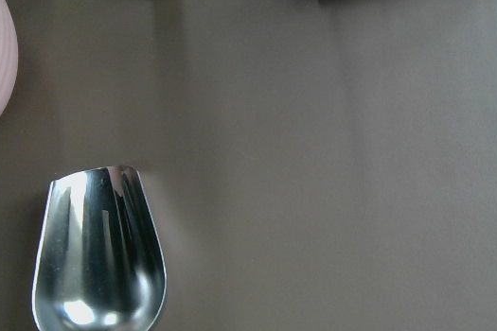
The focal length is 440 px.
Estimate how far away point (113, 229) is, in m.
0.34
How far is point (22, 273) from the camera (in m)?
0.35
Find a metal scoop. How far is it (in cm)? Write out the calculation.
Position in the image: (98, 269)
Opposite edges: (33, 292), (162, 307)
Size in the image = √((162 - 33)² + (307 - 292)²) = 130 px
Physical size ≈ 9.5 cm
Depth = focal length · physical size / size in the image = 440 · 9.5 / 130 = 32.2 cm
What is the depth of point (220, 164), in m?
0.36
